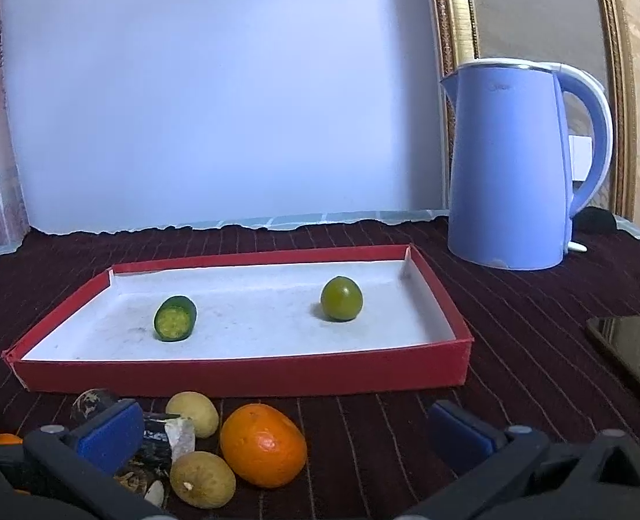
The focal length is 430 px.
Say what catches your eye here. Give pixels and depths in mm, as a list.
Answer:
- blue kettle (510, 162): 432 mm
- orange (264, 444): 179 mm
- tray (243, 377): 249 mm

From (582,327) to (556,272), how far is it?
13.7 cm

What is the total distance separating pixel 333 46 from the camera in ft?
2.850

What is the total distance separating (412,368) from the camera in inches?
9.84

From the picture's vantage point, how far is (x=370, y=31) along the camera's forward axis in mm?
844

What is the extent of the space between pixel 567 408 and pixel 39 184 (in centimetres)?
137.4

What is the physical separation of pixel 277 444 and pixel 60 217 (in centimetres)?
123.3

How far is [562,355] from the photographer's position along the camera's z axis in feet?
0.907

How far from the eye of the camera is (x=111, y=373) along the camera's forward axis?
24.8 centimetres

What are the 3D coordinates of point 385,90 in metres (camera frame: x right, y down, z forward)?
(0.145, -0.369, 0.881)

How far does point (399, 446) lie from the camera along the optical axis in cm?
21.2

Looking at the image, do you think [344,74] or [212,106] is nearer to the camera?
[344,74]

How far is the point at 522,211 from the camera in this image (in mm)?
438

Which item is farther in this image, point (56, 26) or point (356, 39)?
point (56, 26)

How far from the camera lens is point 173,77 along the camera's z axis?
0.948 m

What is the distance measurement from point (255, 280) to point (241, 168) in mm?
626

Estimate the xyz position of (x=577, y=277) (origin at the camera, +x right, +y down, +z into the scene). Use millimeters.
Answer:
(281, 14, 411)

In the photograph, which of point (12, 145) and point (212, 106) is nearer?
point (212, 106)
